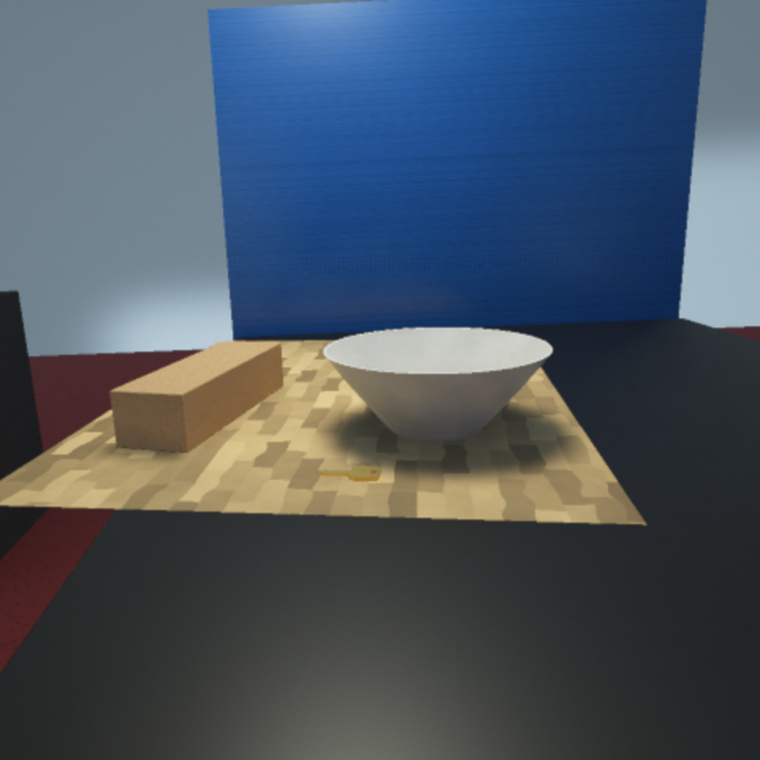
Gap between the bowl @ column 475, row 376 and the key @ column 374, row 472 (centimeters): 5 centimetres
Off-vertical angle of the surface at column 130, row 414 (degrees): 0 degrees
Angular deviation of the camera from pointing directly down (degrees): 76 degrees
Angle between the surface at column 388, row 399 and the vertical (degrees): 38 degrees
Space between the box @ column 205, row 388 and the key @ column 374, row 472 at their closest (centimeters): 12 centimetres
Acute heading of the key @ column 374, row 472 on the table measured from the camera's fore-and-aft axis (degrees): 84 degrees
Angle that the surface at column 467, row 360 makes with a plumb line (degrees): 38 degrees
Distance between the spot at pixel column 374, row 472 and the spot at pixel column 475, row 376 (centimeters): 10 centimetres
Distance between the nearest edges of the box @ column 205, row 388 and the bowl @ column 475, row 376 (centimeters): 9 centimetres
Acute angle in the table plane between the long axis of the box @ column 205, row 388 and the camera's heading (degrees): 14 degrees
